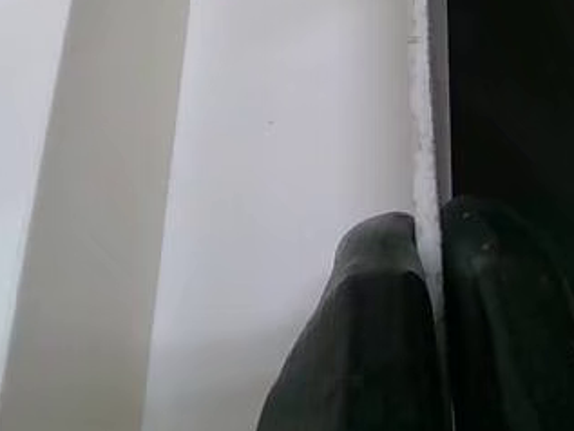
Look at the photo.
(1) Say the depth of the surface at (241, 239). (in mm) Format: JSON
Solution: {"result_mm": 163}
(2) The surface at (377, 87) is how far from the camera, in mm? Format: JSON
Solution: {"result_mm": 146}
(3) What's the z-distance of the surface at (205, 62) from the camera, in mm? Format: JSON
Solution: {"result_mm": 179}
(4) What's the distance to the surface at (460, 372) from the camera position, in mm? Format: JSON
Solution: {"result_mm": 69}
